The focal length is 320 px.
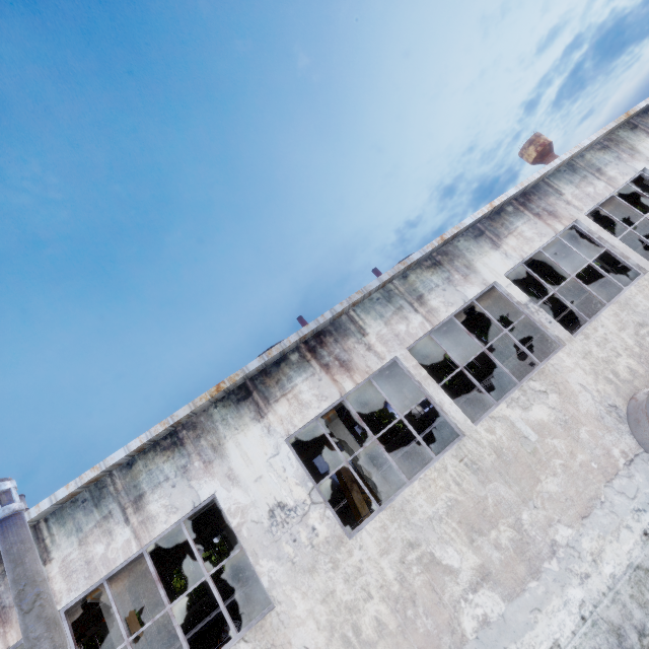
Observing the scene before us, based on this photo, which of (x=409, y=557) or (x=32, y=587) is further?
(x=409, y=557)

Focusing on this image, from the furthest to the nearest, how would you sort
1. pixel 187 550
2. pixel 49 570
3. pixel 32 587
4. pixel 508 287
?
pixel 187 550 > pixel 508 287 > pixel 49 570 > pixel 32 587

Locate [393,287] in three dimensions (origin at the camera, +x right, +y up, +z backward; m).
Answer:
(2.13, 1.13, -9.93)

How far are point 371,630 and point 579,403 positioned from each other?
7.33 m

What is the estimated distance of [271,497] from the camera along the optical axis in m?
7.61

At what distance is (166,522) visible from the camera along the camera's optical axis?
7.40 m

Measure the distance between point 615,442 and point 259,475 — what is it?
8.86 meters

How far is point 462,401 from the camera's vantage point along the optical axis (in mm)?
24688

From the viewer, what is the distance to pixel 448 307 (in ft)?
31.7

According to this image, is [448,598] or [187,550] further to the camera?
[187,550]

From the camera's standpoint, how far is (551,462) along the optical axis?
791 cm

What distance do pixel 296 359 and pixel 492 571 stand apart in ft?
21.4

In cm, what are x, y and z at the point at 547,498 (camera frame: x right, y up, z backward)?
(521, -407, -760)

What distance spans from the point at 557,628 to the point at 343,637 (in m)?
4.38

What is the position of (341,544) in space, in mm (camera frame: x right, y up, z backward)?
(373, -4892, -7230)

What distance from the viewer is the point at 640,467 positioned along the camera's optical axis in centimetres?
786

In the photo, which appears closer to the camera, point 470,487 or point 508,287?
point 470,487

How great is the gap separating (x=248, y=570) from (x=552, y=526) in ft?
61.1

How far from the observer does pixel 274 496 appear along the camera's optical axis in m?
7.62

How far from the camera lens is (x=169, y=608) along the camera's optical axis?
689 cm

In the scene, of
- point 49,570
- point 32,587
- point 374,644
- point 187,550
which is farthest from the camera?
point 187,550

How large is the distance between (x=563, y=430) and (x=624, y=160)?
11.0 metres

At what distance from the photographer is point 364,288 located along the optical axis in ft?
30.9
